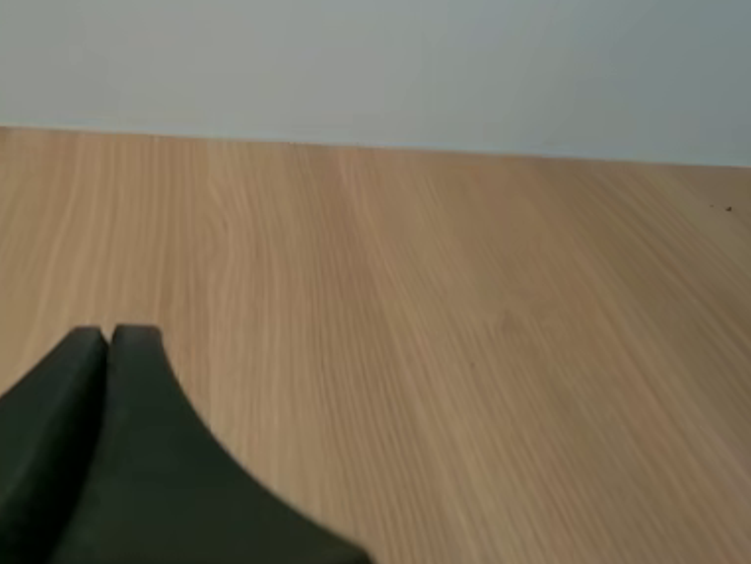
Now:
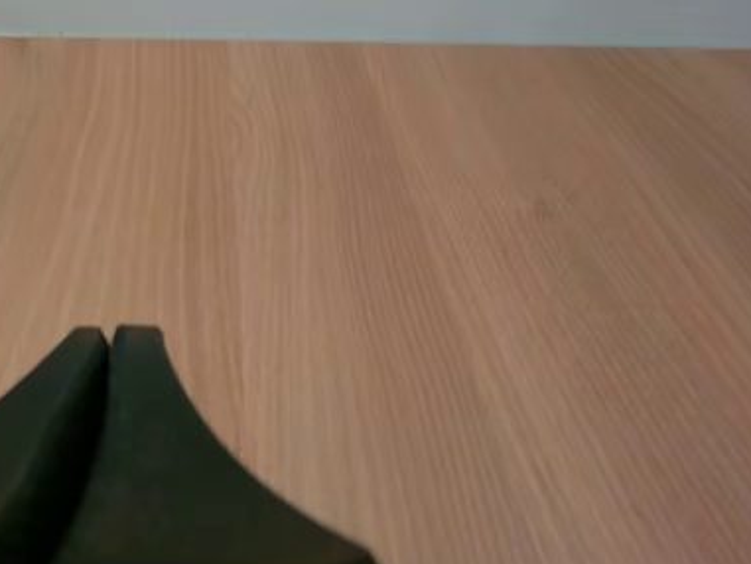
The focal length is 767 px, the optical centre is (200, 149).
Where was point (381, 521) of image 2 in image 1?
out of view
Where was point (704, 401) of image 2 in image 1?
[667, 531]
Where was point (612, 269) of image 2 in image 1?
[576, 388]
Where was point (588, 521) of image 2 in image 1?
out of view
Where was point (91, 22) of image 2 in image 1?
[73, 114]
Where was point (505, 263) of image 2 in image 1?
[473, 378]
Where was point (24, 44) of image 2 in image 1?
[6, 133]
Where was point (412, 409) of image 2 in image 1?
[379, 531]
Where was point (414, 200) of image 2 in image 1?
[385, 310]
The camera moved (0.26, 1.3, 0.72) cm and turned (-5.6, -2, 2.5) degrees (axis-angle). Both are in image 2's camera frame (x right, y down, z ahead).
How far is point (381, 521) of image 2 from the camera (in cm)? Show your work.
Same point in image 1: out of view, so can't triangulate
Depth by eye ~ 22.9 cm
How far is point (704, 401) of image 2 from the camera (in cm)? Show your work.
Same point in image 1: (667, 531)
Lens distortion: too large to triangulate
Depth by eye ~ 26.7 cm
